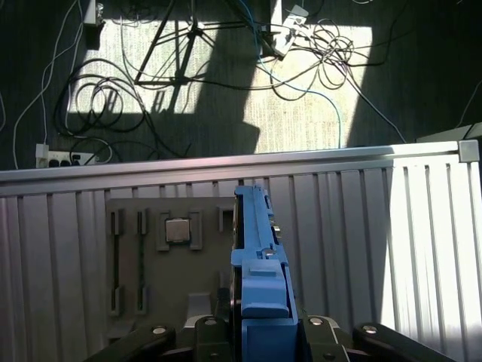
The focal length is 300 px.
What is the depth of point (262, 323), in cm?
10.8
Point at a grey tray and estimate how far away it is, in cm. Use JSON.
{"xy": [174, 278], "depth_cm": 43.3}
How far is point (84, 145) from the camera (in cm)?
124.8
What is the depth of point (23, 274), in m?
0.420
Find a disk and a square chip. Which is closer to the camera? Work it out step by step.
Disk: at (254, 241), depth: about 14.9 cm
Square chip: at (177, 228), depth: about 42.7 cm
Depths: 14.9 < 42.7
Closer to the camera: disk
